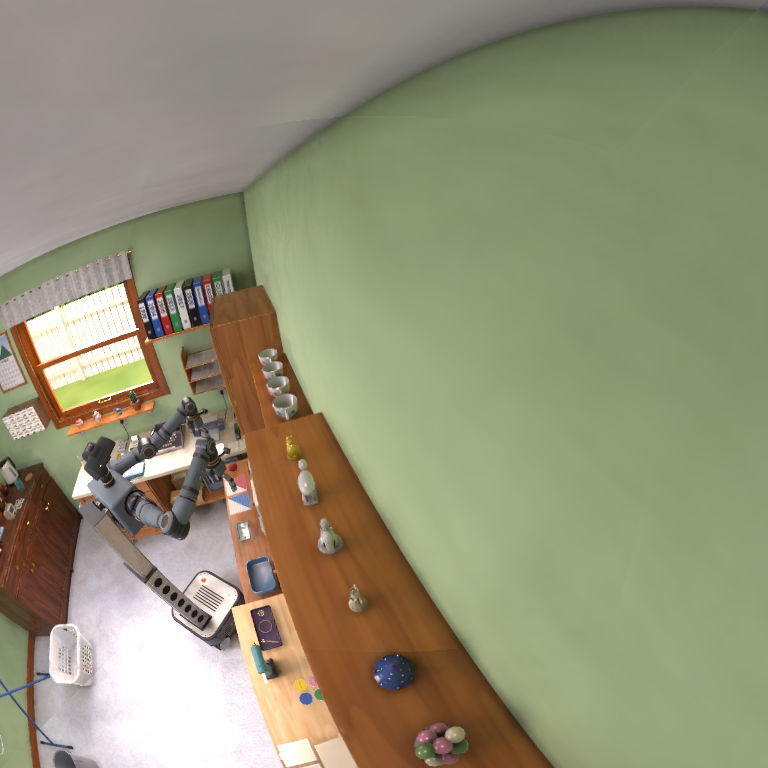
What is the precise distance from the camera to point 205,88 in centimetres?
14.9

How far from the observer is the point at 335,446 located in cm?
78.9

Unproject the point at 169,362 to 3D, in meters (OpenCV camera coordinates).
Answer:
(-1.653, -0.166, 2.273)

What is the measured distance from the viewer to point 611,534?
0.479ft

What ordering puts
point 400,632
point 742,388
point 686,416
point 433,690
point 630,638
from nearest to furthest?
point 742,388 < point 686,416 < point 630,638 < point 433,690 < point 400,632

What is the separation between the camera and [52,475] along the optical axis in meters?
2.073

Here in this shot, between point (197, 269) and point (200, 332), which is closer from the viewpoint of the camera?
point (197, 269)

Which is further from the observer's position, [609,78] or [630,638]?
[630,638]

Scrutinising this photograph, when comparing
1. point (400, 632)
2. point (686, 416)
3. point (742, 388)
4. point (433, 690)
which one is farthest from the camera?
point (400, 632)

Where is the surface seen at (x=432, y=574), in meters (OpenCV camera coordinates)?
(0.070, 0.274, 0.436)

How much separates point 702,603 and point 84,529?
407.8 cm

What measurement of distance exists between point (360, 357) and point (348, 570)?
1.176 ft

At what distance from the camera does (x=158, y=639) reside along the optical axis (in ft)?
5.200

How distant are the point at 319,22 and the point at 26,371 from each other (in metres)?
3.219

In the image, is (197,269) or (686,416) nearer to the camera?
(686,416)

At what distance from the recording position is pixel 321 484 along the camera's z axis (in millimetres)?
689

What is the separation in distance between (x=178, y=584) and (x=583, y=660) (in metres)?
2.886

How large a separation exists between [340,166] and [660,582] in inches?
18.78

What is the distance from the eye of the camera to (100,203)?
0.509 metres

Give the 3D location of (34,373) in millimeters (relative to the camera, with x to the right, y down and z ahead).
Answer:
(-2782, -84, 1695)

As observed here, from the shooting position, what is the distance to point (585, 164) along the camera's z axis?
0.109 meters

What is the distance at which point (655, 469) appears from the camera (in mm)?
117

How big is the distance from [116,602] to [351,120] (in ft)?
10.789
